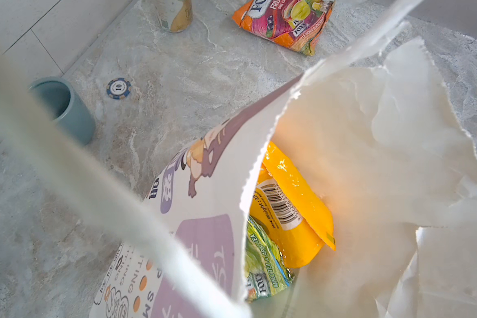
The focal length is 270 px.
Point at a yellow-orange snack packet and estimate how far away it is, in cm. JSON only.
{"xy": [287, 16], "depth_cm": 50.8}
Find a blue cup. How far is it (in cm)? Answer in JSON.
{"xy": [53, 91], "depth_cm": 39.4}
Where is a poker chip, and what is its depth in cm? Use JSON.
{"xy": [118, 87], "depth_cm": 46.5}
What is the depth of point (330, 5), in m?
0.532
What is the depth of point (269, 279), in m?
0.274
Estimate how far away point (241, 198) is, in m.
0.098
